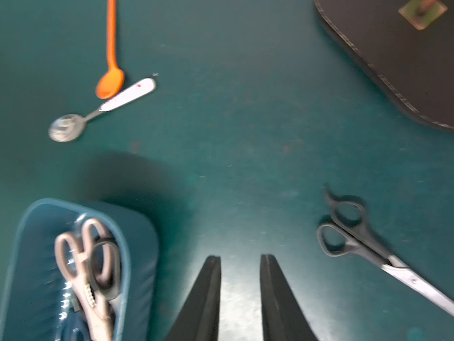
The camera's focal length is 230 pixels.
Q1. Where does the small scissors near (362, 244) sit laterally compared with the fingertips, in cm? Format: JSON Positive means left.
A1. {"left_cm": -12.3}

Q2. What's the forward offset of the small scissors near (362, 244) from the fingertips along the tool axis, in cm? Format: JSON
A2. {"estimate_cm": 8.8}

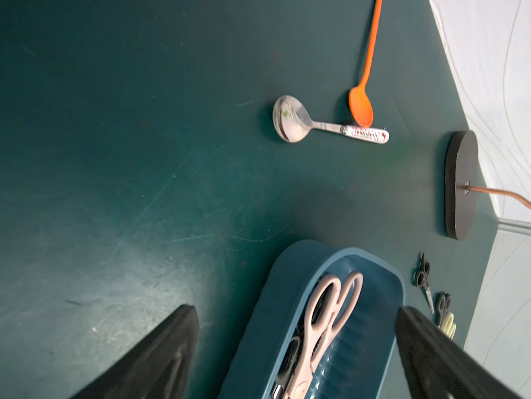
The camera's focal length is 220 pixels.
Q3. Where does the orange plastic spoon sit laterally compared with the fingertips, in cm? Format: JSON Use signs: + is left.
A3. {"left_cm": -7.1}

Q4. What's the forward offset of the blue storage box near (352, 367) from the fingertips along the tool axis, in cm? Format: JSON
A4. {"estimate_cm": 8.2}

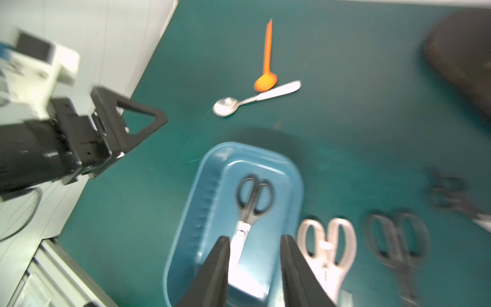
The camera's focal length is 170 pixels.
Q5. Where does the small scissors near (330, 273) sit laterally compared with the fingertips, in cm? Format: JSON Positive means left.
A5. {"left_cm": -12.4}

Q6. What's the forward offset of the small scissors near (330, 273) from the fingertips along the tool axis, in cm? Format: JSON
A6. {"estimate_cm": 9.3}

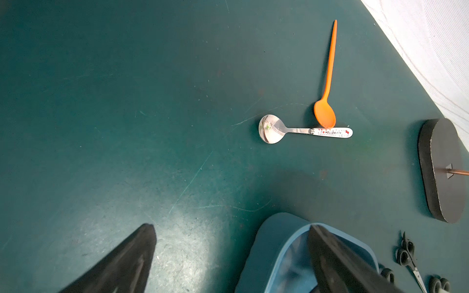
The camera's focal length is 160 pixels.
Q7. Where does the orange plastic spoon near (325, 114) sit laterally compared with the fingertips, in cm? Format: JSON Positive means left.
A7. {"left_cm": -14.1}

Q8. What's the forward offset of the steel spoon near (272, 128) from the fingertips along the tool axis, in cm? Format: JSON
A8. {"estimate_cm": 13.3}

